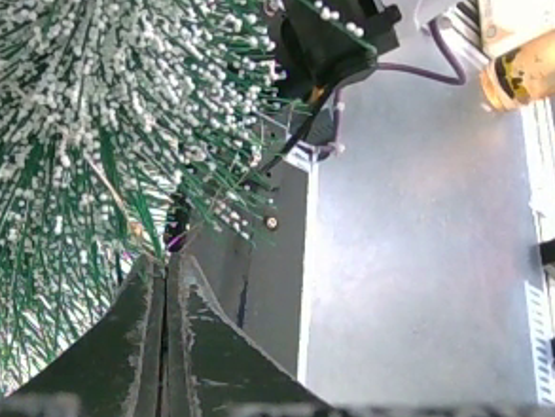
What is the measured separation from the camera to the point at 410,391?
663mm

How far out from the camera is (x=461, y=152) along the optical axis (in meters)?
0.878

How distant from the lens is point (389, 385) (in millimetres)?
646

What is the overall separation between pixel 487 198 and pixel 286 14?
412 millimetres

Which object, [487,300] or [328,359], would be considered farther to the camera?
[487,300]

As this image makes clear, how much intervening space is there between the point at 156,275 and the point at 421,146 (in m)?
0.716

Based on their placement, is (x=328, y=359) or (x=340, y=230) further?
(x=340, y=230)

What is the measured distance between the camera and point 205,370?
0.292 feet

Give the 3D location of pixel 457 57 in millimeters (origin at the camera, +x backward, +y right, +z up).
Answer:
(-959, 222, 190)

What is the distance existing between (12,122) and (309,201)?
0.529 m

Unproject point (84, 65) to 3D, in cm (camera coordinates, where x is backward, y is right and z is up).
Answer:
(-12.1, -3.3, 2.4)

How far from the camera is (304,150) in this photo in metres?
0.672

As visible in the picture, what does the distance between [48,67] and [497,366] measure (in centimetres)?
72.5

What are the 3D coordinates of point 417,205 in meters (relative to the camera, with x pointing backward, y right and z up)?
(-0.773, 0.139, 0.004)

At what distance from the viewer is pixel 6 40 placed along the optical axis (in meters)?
0.121

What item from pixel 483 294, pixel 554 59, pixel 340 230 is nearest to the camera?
pixel 340 230

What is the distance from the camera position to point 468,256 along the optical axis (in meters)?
0.811

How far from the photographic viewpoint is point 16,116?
12.8cm

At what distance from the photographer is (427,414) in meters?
0.036

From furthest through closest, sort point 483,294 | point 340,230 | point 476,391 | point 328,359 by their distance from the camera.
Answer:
point 483,294 → point 476,391 → point 340,230 → point 328,359

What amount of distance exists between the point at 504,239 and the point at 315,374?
38.1cm

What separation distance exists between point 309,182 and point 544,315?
1.238ft
